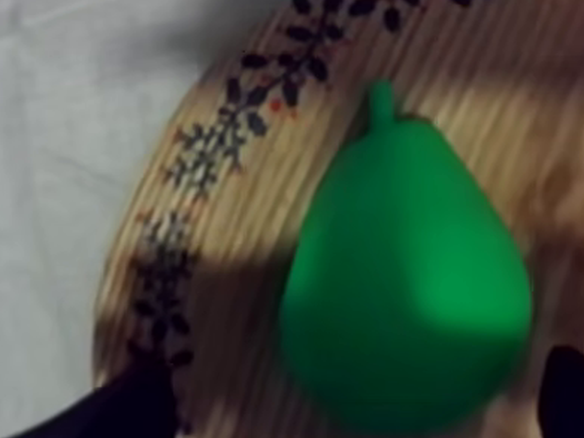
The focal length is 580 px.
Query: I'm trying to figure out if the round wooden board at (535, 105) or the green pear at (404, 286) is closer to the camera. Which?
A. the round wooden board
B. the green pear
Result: B.
